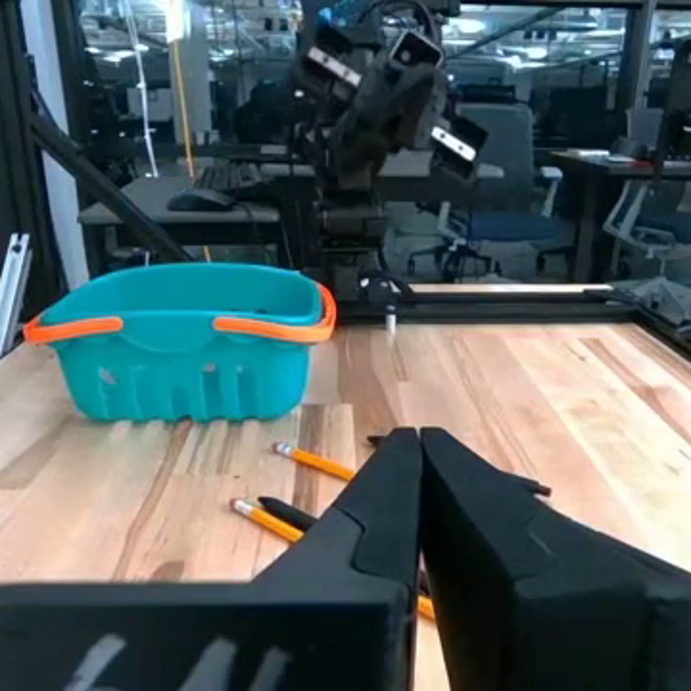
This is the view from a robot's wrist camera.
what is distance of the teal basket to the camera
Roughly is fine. 0.46 m.
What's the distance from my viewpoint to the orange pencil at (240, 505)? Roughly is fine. 0.41 m.
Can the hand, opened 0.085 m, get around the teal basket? No.
